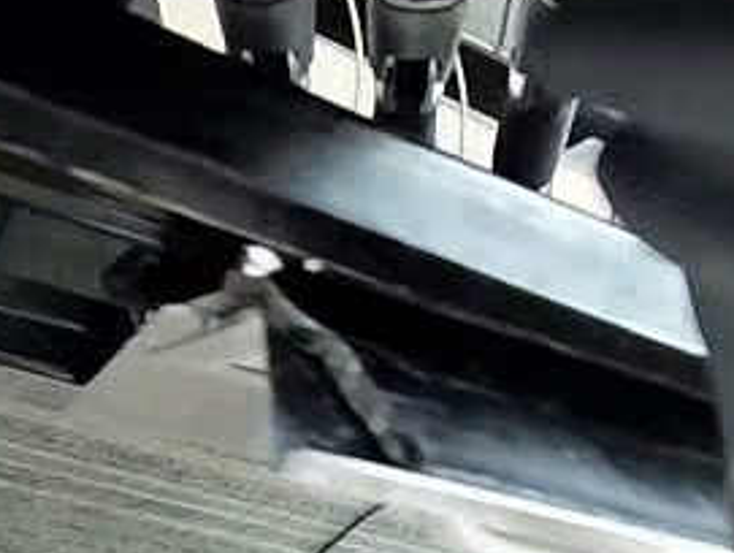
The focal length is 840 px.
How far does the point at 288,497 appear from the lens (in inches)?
26.98

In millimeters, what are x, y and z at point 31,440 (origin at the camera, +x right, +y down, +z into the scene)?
(-246, 122, 623)

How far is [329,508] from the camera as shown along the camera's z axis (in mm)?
696

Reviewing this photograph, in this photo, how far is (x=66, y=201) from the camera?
0.488ft

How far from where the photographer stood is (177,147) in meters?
0.103

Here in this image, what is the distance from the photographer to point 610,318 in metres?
0.121

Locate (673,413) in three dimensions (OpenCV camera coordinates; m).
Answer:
(0.053, 0.024, 0.144)

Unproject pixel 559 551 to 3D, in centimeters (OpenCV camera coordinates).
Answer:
(3.3, 4.7, 13.9)

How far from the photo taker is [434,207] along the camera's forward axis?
0.113m

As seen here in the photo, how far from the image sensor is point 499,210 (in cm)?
11.6

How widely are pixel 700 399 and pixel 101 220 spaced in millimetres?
108

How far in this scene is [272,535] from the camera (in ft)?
2.218

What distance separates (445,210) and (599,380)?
0.155 ft

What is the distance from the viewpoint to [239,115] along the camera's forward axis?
107mm

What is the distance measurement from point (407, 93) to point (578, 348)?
52 millimetres
